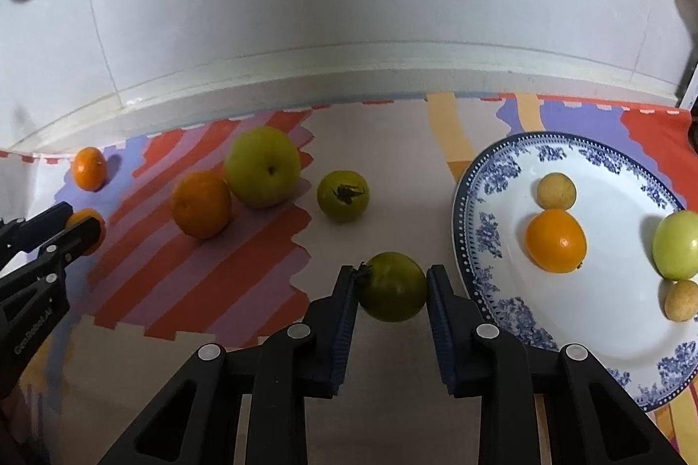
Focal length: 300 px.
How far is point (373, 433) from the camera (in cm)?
9.7
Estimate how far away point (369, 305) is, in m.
0.109
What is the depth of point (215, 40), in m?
0.199
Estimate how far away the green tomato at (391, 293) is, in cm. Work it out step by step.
Real size ≈ 2.8 cm
Opposite edges: (391, 251), (391, 323)
Size in pixels = 323 - 251 = 72 px
Distance = focal length × real size / size in pixels = 300 × 2.8 / 72 = 11.7 cm
